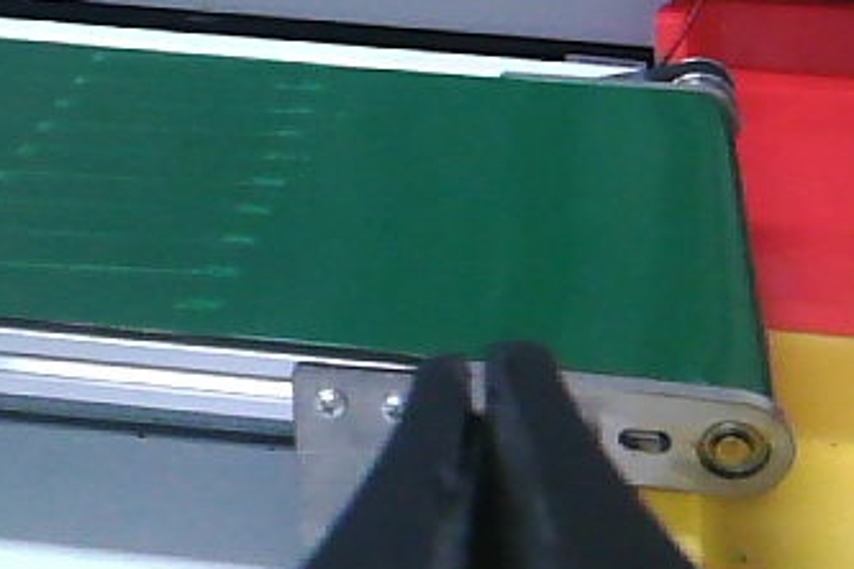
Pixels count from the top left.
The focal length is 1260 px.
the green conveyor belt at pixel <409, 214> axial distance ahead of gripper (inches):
8.5
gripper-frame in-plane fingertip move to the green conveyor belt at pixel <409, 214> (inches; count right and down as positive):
[-0.9, 3.1]
